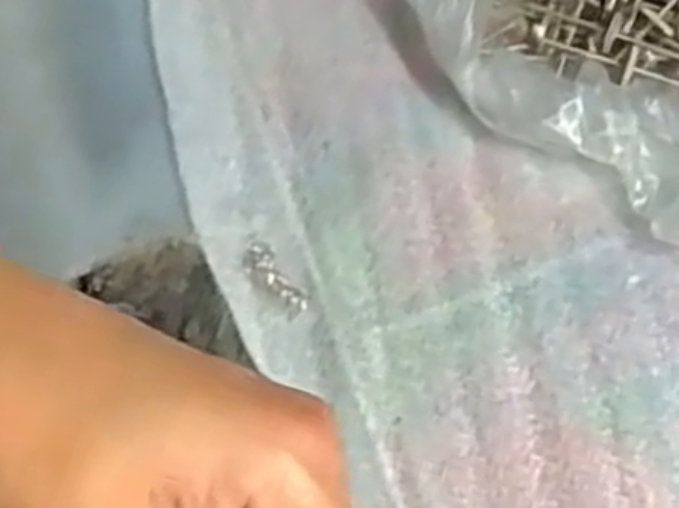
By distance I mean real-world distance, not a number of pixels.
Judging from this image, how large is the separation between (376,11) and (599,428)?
0.18 m

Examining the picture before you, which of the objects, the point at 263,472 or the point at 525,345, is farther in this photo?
the point at 525,345

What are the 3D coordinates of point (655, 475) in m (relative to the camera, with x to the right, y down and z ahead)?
(0.086, 0.060, 0.301)

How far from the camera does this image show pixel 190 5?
1.363ft

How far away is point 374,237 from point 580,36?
0.10m

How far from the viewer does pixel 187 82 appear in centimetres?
39.3

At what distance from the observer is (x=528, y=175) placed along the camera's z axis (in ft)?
1.17

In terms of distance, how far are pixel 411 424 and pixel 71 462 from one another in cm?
12.1

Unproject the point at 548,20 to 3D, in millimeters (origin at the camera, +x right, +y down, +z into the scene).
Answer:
(71, -80, 370)

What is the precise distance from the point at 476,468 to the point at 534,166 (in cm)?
10.1

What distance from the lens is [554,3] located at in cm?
37.1

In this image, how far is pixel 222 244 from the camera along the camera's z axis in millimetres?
357

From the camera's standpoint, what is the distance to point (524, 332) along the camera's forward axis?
0.33 m

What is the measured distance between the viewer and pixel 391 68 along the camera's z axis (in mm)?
383

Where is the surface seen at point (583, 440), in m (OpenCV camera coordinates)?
(0.068, 0.052, 0.309)

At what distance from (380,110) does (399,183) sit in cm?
3.0

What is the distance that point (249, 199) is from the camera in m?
0.37

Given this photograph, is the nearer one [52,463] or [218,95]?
[52,463]

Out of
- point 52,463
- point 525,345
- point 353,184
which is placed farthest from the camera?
point 353,184

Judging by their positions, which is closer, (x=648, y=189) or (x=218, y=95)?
(x=648, y=189)

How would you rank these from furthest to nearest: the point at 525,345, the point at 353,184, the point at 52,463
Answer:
the point at 353,184, the point at 525,345, the point at 52,463

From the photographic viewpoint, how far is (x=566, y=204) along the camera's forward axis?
34.8 centimetres
